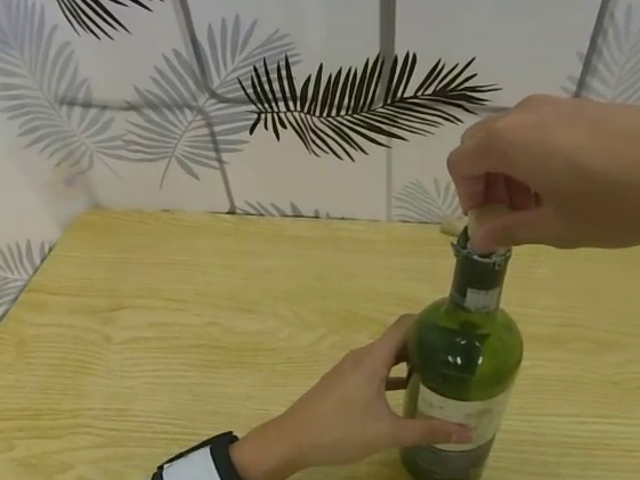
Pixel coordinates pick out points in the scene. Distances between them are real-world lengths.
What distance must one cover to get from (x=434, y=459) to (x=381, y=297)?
237 millimetres

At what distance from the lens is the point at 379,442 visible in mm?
391

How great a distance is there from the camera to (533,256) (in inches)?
27.64

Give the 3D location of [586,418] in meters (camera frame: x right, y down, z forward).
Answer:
(0.241, 0.178, 0.528)

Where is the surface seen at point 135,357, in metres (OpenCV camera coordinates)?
(-0.186, 0.131, 0.624)

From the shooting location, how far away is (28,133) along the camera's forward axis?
2.209 feet

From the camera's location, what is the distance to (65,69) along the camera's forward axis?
2.042 feet

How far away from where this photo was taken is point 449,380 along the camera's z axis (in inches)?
14.75

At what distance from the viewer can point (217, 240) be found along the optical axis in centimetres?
75.0

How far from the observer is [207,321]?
2.138 feet

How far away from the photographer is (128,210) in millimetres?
789

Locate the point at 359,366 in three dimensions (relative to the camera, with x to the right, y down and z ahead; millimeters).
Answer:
(28, 94, 406)

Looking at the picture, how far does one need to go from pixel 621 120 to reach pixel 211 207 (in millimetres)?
615

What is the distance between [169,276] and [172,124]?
0.196 metres

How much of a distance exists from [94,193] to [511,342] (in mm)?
595

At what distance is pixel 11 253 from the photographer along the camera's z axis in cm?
68.8

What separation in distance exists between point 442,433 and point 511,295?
309mm

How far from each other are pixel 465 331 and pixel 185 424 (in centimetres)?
32.0
